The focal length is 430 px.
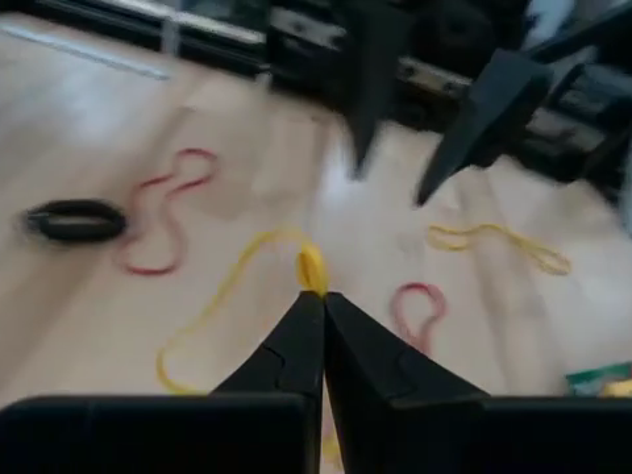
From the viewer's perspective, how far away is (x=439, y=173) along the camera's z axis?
6.65 inches

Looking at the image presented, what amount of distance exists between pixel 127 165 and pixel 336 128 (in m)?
0.230

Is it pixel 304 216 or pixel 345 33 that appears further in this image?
pixel 304 216

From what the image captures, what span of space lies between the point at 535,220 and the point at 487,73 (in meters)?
0.277

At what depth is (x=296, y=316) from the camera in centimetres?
9.0

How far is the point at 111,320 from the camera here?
209 mm

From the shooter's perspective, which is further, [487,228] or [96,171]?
[487,228]

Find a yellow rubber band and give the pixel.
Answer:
(311, 267)

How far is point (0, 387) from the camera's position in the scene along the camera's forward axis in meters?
0.169

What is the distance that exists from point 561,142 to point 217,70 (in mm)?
390

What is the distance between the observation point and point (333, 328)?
0.281 ft

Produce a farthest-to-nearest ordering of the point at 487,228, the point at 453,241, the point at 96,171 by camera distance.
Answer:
the point at 487,228 > the point at 453,241 > the point at 96,171

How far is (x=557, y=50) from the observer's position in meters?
0.464

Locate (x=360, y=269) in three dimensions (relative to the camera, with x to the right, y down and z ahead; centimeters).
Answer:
(3.0, 2.2, 29.5)

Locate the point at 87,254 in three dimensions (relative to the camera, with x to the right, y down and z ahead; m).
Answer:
(-0.132, 0.010, 0.236)

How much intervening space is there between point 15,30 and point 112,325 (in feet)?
1.345

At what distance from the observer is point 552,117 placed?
0.217m

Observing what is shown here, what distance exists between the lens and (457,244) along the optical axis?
353mm
